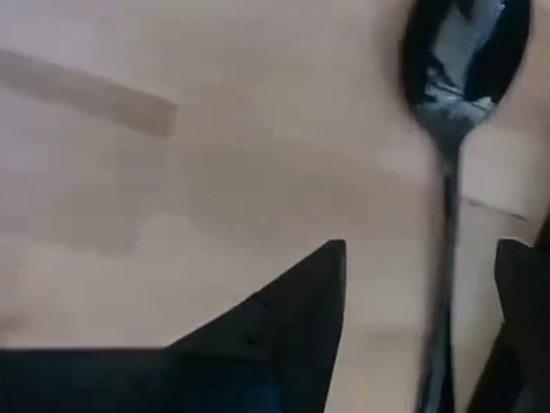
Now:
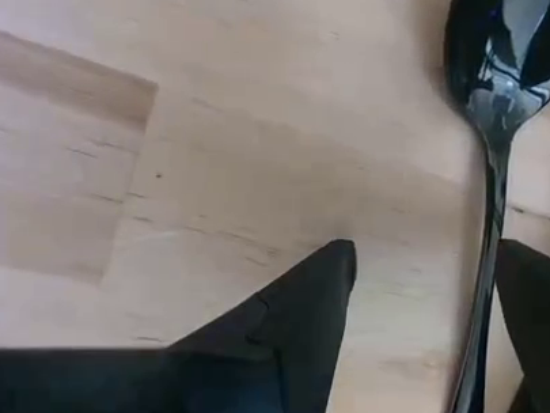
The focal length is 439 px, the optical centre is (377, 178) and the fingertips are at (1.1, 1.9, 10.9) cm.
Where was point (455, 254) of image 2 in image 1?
[422, 245]
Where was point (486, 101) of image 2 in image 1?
[434, 112]
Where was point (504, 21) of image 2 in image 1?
[436, 55]
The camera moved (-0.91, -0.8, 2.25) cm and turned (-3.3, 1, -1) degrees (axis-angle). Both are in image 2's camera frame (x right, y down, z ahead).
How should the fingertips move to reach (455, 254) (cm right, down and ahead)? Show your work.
Same point in image 1: (422, 245)
Lens distortion: small
Without the rotation = (422, 245) rotated by (3.3, -1, 1) degrees = (413, 220)
Parallax in x = 413 - 455 = -42 px
Pixels from centre = 413 - 377 = 36 px
Depth = (focal length * move right - pixels from centre * move ahead) / parallax = (439 * (-0.91) - 36 * 2.25) / (-42) = (-399.49 - 81) / (-42) = -480.49 / (-42) = 11.4 cm
Right of the camera = (x - centre x) * depth / focal length = (455 - 377) * 11.4 / 439 = 2.0 cm
Down from the camera = (y - centre y) * depth / focal length = (254 - 178) * 11.4 / 439 = 2.0 cm
From the fingertips = (right, down, depth) - fingertips = (2.0, 2.0, 11.4) - (1.1, 1.9, 10.9) = (0.9, 0.1, 0.5) cm
If I closed now, would that point be between the fingertips? yes
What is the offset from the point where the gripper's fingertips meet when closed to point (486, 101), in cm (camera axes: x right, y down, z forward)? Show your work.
Same point in image 1: (434, 112)
Lens distortion: small
Without the rotation = (434, 112) rotated by (3.3, -1, 1) degrees = (428, 87)
Parallax in x = 428 - 486 = -58 px
Pixels from centre = 428 - 377 = 51 px
Depth = (focal length * move right - pixels from centre * move ahead) / parallax = (439 * (-0.91) - 51 * 2.25) / (-58) = (-399.49 - 114.75) / (-58) = -514.24 / (-58) = 8.9 cm
Right of the camera = (x - centre x) * depth / focal length = (486 - 377) * 8.9 / 439 = 2.2 cm
Down from the camera = (y - centre y) * depth / focal length = (101 - 178) * 8.9 / 439 = -1.6 cm
From the fingertips = (right, down, depth) - fingertips = (2.2, -1.6, 8.9) - (1.1, 1.9, 10.9) = (1.1, -3.5, -2.0) cm
If I closed now, would that point be between the fingertips? no
